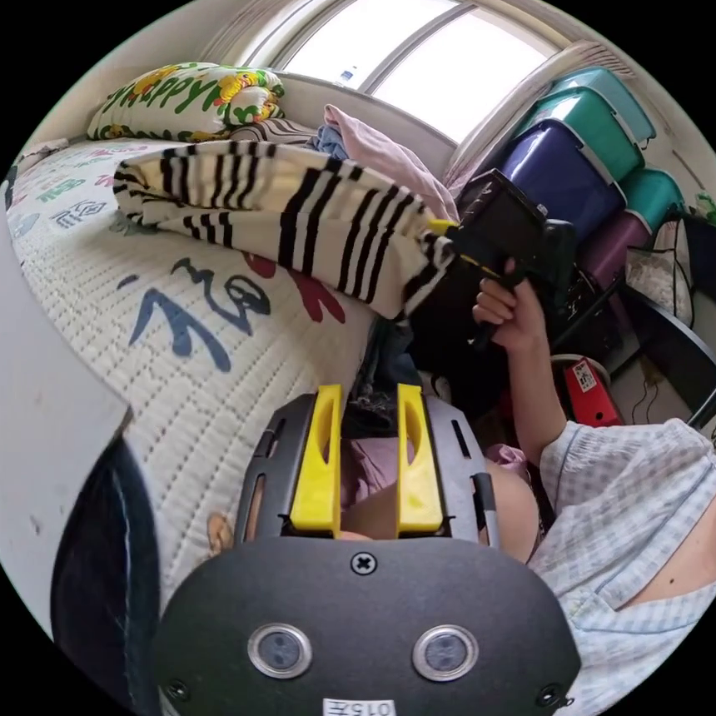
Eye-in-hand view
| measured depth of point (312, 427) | 90 mm |
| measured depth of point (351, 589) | 35 mm |
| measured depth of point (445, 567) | 38 mm |
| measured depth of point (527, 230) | 571 mm |
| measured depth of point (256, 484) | 68 mm |
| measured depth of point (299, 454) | 78 mm |
